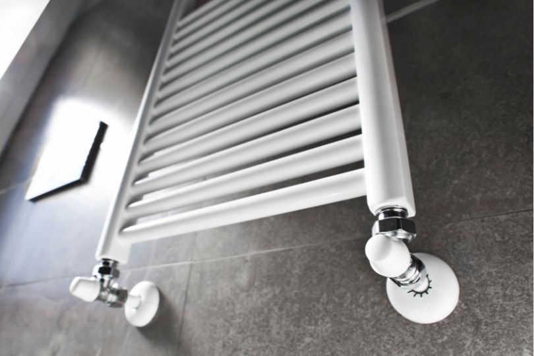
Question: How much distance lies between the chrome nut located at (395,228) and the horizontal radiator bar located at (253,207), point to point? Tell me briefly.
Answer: Somewhere around 15.1 cm.

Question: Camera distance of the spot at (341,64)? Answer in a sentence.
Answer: That's 53.4 cm.

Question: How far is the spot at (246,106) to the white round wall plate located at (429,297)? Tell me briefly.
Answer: About 30.7 cm apart.

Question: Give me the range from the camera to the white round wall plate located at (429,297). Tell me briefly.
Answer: Roughly 44.8 cm.

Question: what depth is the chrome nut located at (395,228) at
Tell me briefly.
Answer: About 41.0 cm from the camera.

